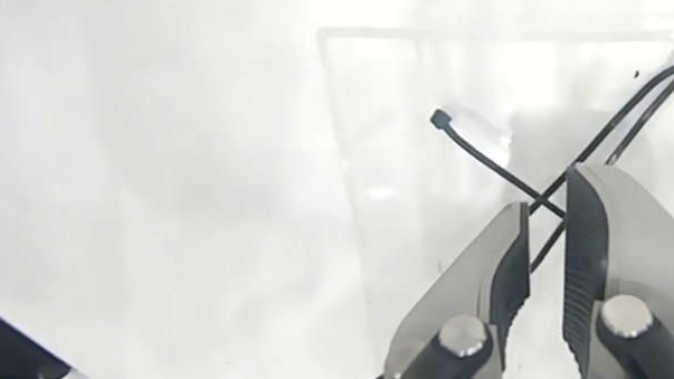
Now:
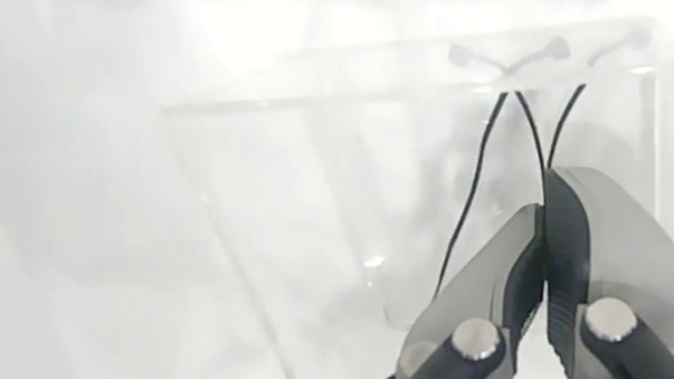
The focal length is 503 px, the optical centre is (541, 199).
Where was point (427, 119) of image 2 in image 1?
[502, 87]
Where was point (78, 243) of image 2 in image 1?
[165, 169]
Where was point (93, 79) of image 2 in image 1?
[215, 20]
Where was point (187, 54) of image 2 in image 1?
[302, 6]
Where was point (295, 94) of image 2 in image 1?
[389, 52]
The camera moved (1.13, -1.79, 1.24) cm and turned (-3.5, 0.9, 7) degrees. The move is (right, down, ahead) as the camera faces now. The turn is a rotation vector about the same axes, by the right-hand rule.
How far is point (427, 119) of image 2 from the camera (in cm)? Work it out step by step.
In image 1: (502, 87)
Lens distortion: small
With the camera's turn undone = (502, 87) rotated by (3.5, -0.9, -7) degrees = (478, 60)
Parallax in y = 60 - 119 = -59 px
Pixels from centre = 60 - 199 = -139 px
Depth = (focal length * move down - pixels from centre * move ahead) / parallax = (503 * (-1.79) - (-139) * 1.24) / (-59) = (-900.37 - (-172.36)) / (-59) = -728.01 / (-59) = 12.3 cm
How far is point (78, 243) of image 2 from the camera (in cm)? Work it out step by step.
In image 1: (165, 169)
Lens distortion: small
With the camera's turn undone = (165, 169) rotated by (3.5, -0.9, -7) degrees = (149, 185)
Parallax in x = 149 - 78 = 71 px
Pixels from centre = 149 - 541 = -392 px
Depth = (focal length * move right - pixels from centre * move ahead) / parallax = (503 * 1.13 - (-392) * 1.24) / 71 = (568.39 - (-486.08)) / 71 = 1054.47 / 71 = 14.9 cm
